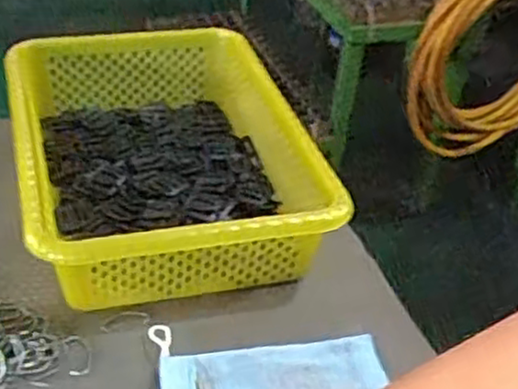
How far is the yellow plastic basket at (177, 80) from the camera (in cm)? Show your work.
Edge pixels: (18, 196), (351, 196)
Physical size ≈ 32.1 cm
Size in pixels = 351 − 18 = 333 px
Focal length ≈ 720 px
Depth = focal length × physical size ÷ size in pixels = 720 × 32.1 ÷ 333 = 69.4 cm
